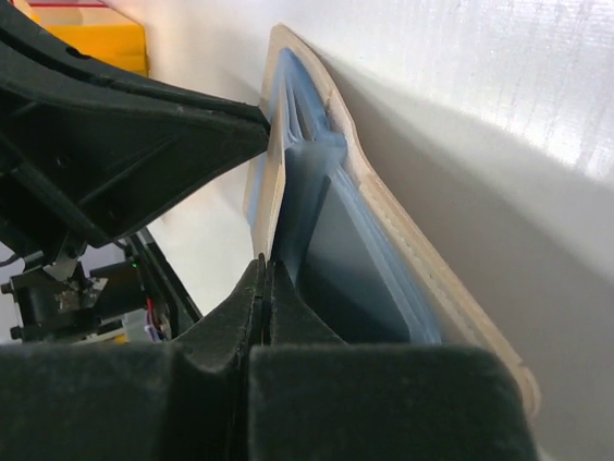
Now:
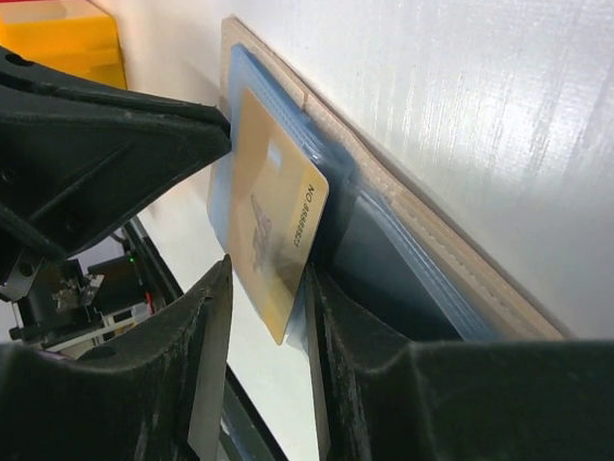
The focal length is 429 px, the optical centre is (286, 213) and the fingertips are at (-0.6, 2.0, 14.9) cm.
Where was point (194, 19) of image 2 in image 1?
[236, 28]
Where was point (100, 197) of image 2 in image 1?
[144, 187]
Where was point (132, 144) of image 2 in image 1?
[180, 137]
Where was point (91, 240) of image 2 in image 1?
[132, 227]
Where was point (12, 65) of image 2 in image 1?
[72, 58]
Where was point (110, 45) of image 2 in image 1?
[138, 52]
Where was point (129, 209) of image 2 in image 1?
[169, 200]
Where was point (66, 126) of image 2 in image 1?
[123, 117]
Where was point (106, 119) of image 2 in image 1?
[160, 111]
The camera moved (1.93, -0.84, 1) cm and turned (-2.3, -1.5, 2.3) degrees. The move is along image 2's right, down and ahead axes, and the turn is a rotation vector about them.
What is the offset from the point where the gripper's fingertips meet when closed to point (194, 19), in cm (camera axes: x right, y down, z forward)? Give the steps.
In image 1: (236, 28)
Lens distortion: small
Corrected for the turn = (236, 28) rotated by (2.3, 1.5, -2.3) degrees = (239, 10)
Shift in x = 239 − 194 = 45 px
Pixels from centre = 239 − 286 = -47 px
Depth = (focal length × move right − pixels from centre × move ahead) / shift = (429 × 1.93 − (-47) × 1) / 45 = (827.97 − (-47)) / 45 = 874.97 / 45 = 19.4 cm
Right of the camera = (x − centre x) × depth / focal length = (194 − 286) × 19.4 / 429 = -4.2 cm
Down from the camera = (y − centre y) × depth / focal length = (19 − 213) × 19.4 / 429 = -8.8 cm
From the fingertips = (right, down, depth) − fingertips = (-4.2, -8.8, 19.4) − (-0.6, 2.0, 14.9) = (-3.6, -10.8, 4.5) cm
Between the fingers? no
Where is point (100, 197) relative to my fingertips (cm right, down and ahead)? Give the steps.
In image 1: (144, 187)
Lens distortion: small
Corrected for the turn = (144, 187) rotated by (2.3, 1.5, -2.3) degrees = (155, 175)
Shift in x = 155 − 100 = 55 px
Pixels from centre = 155 − 286 = -131 px
Depth = (focal length × move right − pixels from centre × move ahead) / shift = (429 × 1.93 − (-131) × 1) / 55 = (827.97 − (-131)) / 55 = 958.97 / 55 = 17.4 cm
Right of the camera = (x − centre x) × depth / focal length = (100 − 286) × 17.4 / 429 = -7.5 cm
Down from the camera = (y − centre y) × depth / focal length = (197 − 213) × 17.4 / 429 = -0.6 cm
From the fingertips = (right, down, depth) − fingertips = (-7.5, -0.6, 17.4) − (-0.6, 2.0, 14.9) = (-6.9, -2.6, 2.5) cm
Between the fingers? no
